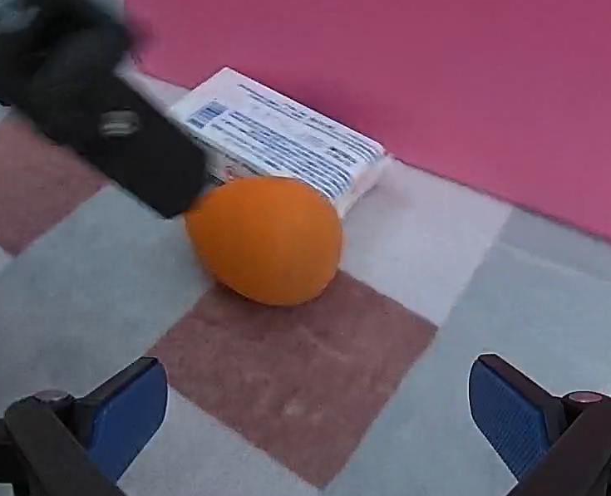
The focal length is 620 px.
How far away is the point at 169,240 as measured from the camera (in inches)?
7.30

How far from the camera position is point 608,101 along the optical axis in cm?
17.9

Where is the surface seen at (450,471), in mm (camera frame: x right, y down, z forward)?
(34, 54, 139)

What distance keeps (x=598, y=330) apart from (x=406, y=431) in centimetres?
7.0

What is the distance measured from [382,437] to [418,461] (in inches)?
0.42

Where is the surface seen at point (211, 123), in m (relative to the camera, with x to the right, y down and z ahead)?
(-0.033, -0.044, 0.214)

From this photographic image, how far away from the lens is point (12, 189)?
197 mm

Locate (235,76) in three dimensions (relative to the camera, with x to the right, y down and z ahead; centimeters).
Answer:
(-2.7, -6.6, 23.5)

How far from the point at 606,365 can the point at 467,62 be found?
0.108 meters

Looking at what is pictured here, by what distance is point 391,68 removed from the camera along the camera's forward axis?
0.694 feet

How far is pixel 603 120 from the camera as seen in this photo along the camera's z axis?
0.184 meters

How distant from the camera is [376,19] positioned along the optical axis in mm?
202

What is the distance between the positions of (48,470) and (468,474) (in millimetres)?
103

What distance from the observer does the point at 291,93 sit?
0.234 metres

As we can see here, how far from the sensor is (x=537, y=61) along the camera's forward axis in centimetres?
18.5

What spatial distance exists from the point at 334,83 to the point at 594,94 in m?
0.094

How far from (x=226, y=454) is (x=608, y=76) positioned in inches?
6.17

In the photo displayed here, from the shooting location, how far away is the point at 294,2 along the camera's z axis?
0.689ft
